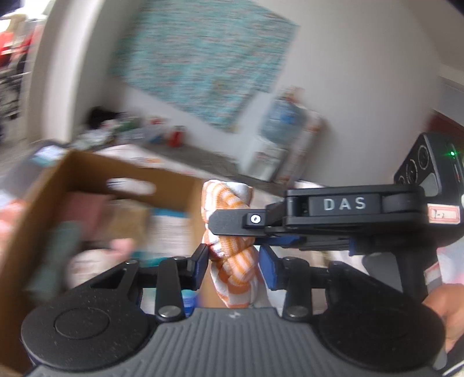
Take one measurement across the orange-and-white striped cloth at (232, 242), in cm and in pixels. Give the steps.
True size ≈ 2.9 cm
Opposite edges: (209, 245), (253, 241)
Size in pixels = √((253 − 209)² + (245 − 241)²) = 44 px
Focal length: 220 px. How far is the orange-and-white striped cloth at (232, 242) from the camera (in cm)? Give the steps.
Distance from the camera = focal length × true size ÷ size in pixels = 220 × 2.9 ÷ 44 = 14.5 cm
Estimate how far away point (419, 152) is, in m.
2.15
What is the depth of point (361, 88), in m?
1.78
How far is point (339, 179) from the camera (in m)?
2.42
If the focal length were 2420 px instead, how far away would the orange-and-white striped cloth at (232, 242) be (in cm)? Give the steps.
Distance from the camera = focal length × true size ÷ size in pixels = 2420 × 2.9 ÷ 44 = 159.5 cm
